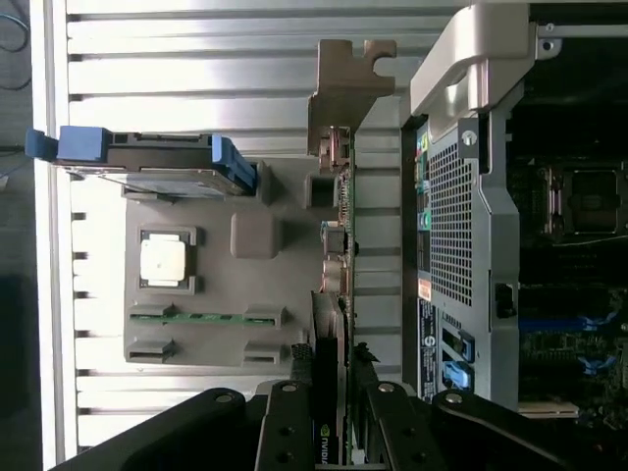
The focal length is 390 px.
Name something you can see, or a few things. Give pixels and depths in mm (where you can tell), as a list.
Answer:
- gpu (340, 246)
- holder (211, 339): 384 mm

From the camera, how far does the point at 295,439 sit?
0.265 feet

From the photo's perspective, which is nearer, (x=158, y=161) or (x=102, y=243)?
(x=158, y=161)

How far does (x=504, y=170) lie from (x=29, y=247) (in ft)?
4.90

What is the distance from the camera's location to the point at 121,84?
39.0cm

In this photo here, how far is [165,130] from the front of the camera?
39.0cm

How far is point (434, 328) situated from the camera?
1.213ft

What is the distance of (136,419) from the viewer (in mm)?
394

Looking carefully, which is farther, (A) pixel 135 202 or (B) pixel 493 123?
(A) pixel 135 202

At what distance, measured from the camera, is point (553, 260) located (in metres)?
0.36

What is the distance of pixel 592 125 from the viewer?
1.190 ft

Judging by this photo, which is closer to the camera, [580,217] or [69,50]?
[580,217]

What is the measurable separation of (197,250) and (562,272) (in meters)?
0.35

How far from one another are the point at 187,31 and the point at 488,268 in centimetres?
36.2

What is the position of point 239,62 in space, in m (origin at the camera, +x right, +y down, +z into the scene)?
(-0.074, -0.179, 0.387)

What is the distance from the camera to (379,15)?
1.256ft

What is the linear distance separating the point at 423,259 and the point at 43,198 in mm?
383

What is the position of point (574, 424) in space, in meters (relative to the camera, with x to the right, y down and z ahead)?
(0.249, 0.176, 0.364)
